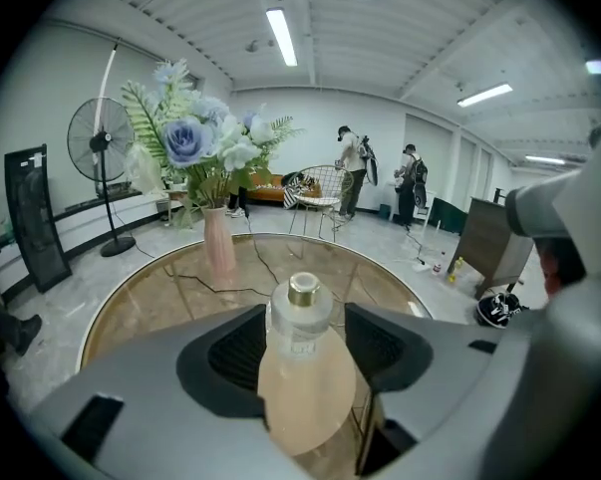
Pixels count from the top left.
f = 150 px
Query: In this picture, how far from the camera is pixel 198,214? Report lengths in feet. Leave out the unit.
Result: 6.6
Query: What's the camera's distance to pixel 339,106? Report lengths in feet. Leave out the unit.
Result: 8.0
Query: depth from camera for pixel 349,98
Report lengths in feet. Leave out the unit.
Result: 7.6
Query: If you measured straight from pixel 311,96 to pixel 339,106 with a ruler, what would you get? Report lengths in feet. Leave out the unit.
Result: 2.1
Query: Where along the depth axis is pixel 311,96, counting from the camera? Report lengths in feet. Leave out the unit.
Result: 7.9
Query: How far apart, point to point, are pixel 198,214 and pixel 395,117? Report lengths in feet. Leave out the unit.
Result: 14.0
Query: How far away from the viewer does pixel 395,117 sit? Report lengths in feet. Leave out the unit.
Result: 7.7
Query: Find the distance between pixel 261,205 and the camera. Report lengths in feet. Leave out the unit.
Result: 9.4
